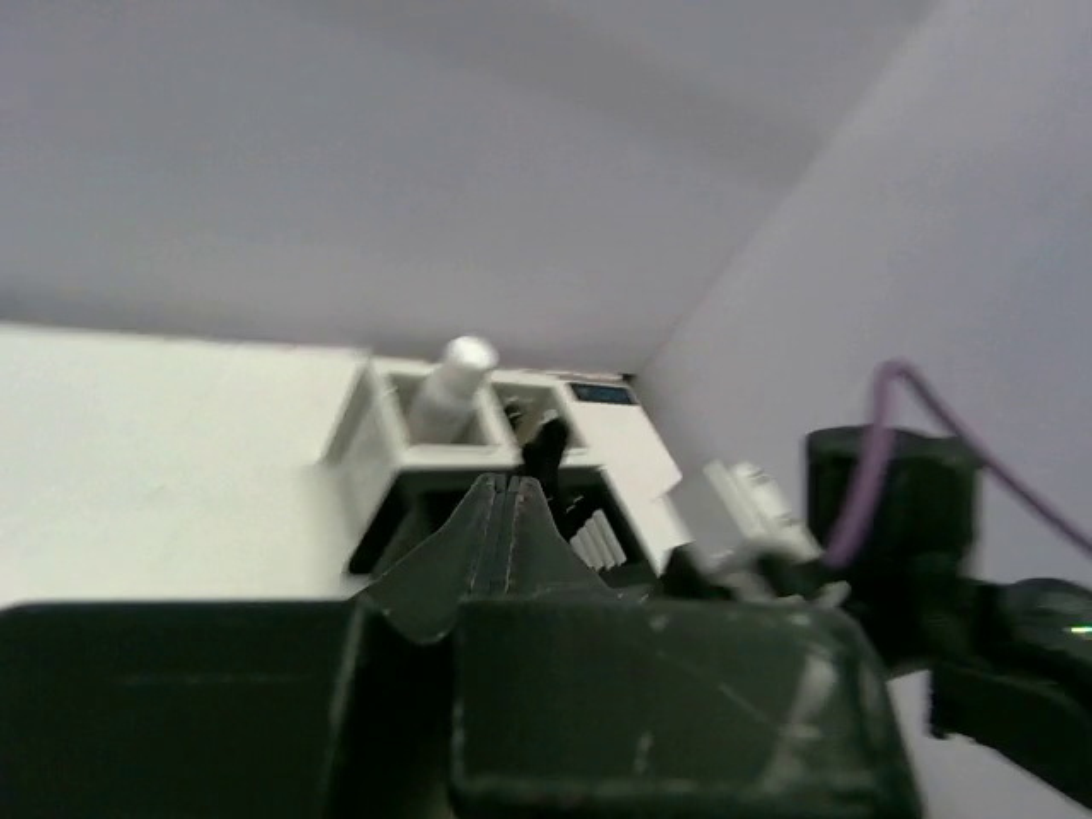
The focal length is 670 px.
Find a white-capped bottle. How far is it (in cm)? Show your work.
Location: (441, 408)
Opposite edges: (423, 380), (474, 405)
Span in pixels = √((474 − 423)² + (405 − 380)²) = 57 px
Real span ≈ 4.3 cm
Depth = focal length × real span ÷ span in pixels = 670 × 4.3 ÷ 57 = 50.5 cm
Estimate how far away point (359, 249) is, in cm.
64.0
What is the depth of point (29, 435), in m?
0.487
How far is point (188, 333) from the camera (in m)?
0.634
